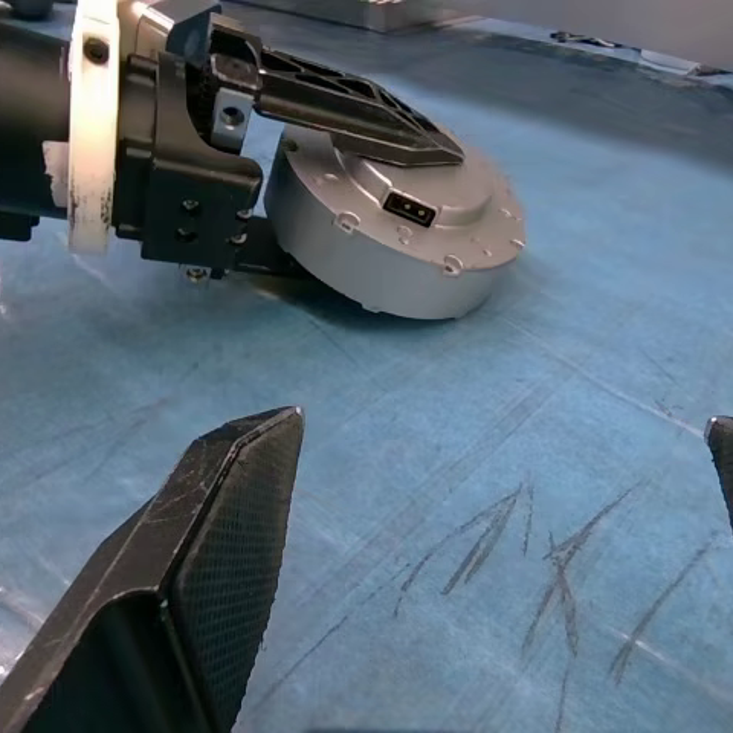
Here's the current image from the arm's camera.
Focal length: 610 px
The range from the camera to the grey lid is 7.6 inches.
Physically, the grey lid is about 3.5 inches in length.
The width of the grey lid is 1.8 inches.
